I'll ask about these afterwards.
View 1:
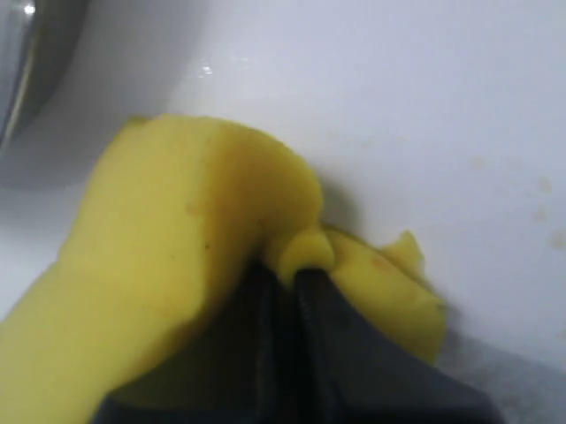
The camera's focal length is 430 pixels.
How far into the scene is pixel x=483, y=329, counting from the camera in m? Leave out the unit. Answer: 0.119
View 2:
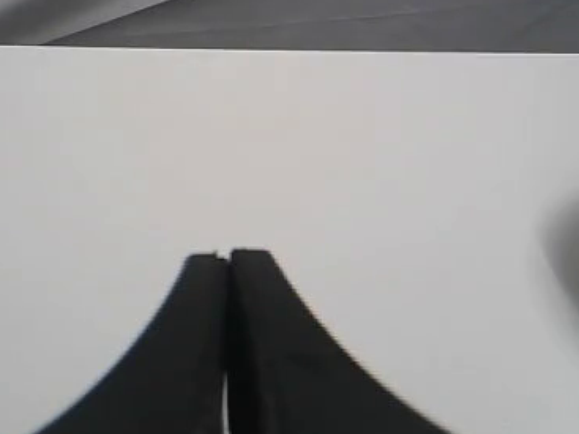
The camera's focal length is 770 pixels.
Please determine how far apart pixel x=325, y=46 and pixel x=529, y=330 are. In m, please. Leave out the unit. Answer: 0.826
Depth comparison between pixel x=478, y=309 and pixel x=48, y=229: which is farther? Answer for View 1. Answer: pixel x=48, y=229
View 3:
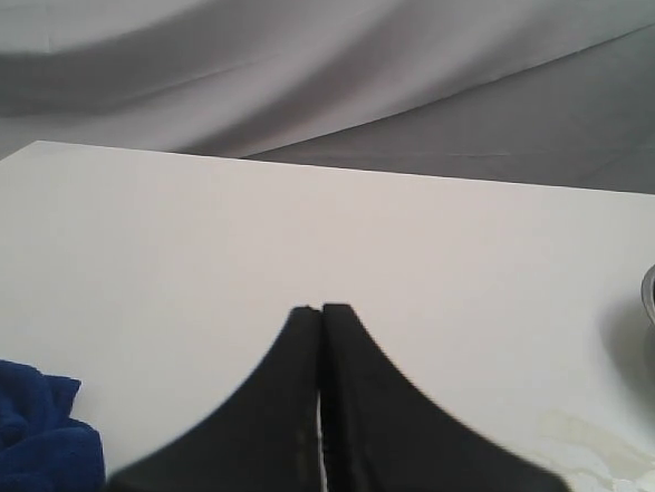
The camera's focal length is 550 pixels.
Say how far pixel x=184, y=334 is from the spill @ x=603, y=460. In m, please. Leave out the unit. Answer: 0.286
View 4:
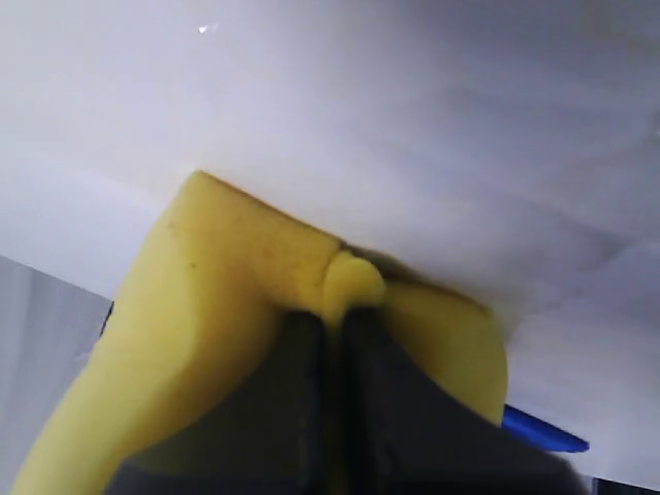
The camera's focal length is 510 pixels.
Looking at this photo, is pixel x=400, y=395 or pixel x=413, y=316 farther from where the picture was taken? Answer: pixel x=413, y=316
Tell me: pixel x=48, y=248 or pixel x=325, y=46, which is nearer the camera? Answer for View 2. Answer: pixel x=48, y=248
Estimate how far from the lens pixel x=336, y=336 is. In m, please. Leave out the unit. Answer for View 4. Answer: 0.109
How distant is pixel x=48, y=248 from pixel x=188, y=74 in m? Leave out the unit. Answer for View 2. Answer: 0.245
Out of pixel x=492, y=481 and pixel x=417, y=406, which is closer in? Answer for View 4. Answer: pixel x=492, y=481
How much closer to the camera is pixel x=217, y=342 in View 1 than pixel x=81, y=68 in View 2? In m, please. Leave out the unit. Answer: 0.567
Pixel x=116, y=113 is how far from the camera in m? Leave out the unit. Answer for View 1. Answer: 0.133
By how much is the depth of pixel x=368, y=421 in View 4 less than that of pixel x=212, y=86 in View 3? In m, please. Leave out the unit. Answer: 1.097
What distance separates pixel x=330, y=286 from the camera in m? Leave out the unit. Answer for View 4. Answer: 0.111
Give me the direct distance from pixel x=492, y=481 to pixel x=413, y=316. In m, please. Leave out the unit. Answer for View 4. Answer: 0.067
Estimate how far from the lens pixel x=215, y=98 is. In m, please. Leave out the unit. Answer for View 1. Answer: 0.120
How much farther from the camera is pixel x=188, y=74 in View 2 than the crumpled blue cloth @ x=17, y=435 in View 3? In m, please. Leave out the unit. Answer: 0.332
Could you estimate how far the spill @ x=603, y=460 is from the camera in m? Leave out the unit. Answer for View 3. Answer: 0.332
